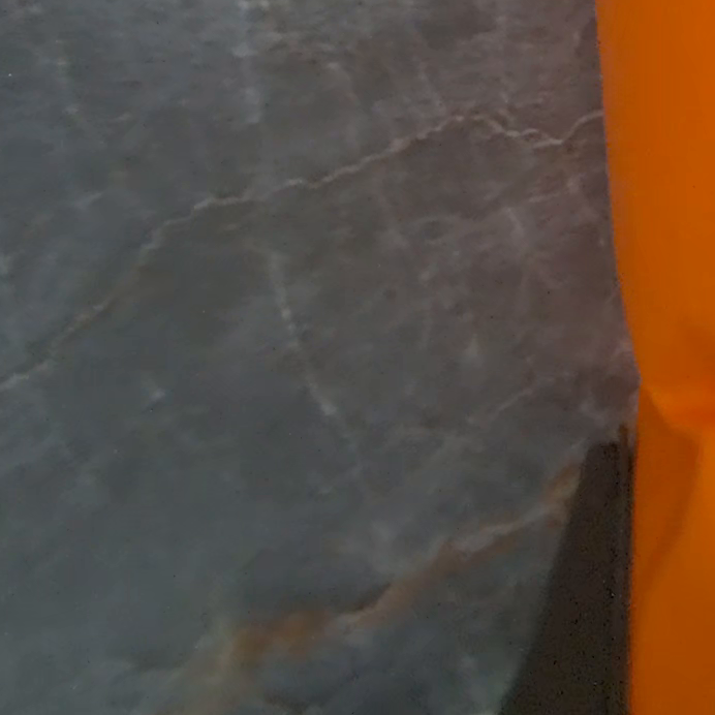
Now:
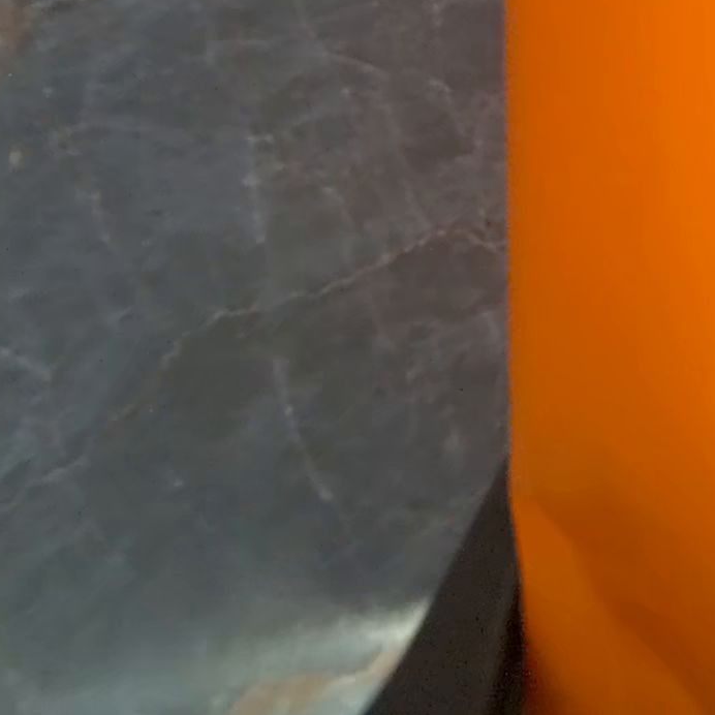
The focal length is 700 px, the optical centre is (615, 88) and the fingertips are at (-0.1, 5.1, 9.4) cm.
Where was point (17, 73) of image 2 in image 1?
out of view
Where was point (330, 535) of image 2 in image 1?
[333, 455]
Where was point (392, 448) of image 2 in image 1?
[403, 358]
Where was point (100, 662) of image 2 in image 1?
[65, 599]
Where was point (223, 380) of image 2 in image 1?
[211, 277]
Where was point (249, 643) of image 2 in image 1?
[239, 577]
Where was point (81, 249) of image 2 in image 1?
[44, 122]
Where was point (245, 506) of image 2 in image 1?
[235, 421]
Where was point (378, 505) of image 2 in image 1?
[388, 422]
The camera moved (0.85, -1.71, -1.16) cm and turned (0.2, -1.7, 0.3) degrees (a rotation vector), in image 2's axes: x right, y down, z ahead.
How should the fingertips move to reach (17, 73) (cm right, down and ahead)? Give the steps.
Same point in image 1: out of view, so can't triangulate
Estimated depth: about 9.9 cm
Right of the camera = (x - centre x) * depth / focal length = (17 - 615) * 9.9 / 700 = -8.5 cm
Down from the camera = (y - centre y) * depth / focal length = (73 - 88) * 9.9 / 700 = -0.2 cm
From the fingertips = (right, down, depth) - fingertips = (-8.5, -0.2, 9.9) - (-0.1, 5.1, 9.4) = (-8.4, -5.3, 0.5) cm
Between the fingers? no
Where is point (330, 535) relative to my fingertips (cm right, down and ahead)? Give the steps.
Same point in image 1: (333, 455)
Lens distortion: small, but non-square pixels can throw off triangulation
Estimated depth: about 10.6 cm
Right of the camera: about -4.4 cm
Down from the camera: about 6.3 cm
From the fingertips = (right, down, depth) - fingertips = (-4.4, 6.3, 10.6) - (-0.1, 5.1, 9.4) = (-4.3, 1.2, 1.2) cm
Between the fingers? maybe
